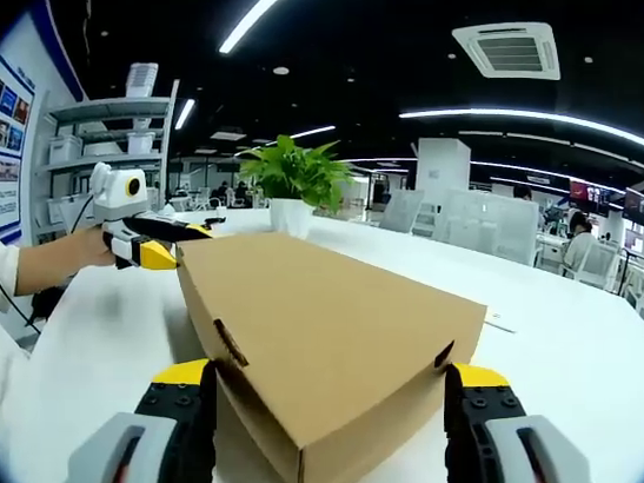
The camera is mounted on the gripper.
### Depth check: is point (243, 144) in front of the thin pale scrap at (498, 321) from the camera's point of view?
no

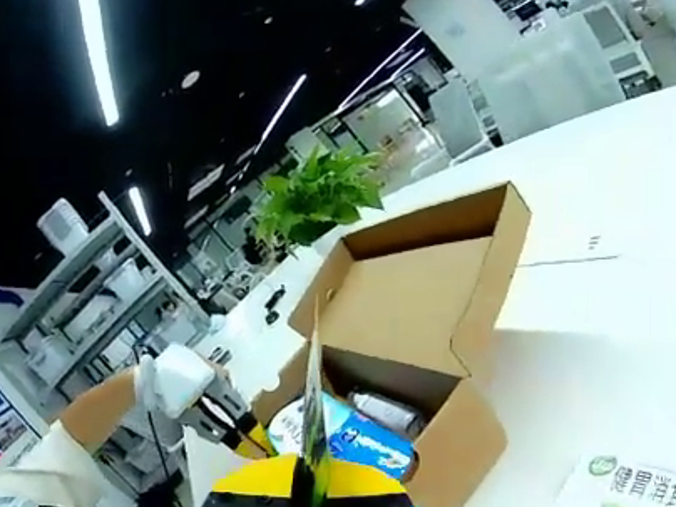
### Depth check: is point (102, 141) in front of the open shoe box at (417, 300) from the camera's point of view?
no

